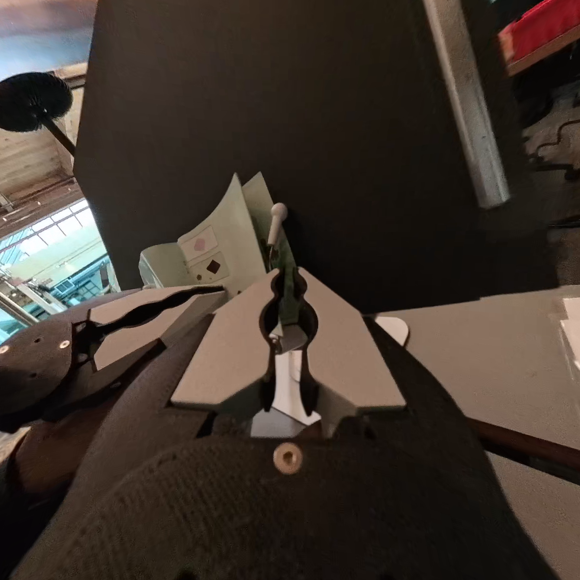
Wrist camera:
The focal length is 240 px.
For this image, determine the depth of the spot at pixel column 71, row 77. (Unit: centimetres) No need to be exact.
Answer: Approximately 293cm.
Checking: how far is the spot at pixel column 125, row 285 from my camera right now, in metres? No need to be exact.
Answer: It's about 0.38m away.
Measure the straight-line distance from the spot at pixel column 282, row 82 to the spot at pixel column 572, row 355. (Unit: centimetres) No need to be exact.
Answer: Around 28cm, point to point.
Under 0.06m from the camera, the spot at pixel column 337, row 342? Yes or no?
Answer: no
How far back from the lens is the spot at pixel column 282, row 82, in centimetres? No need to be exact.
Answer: 12cm from the camera.
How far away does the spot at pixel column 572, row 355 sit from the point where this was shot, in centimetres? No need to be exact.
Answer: Around 19cm.
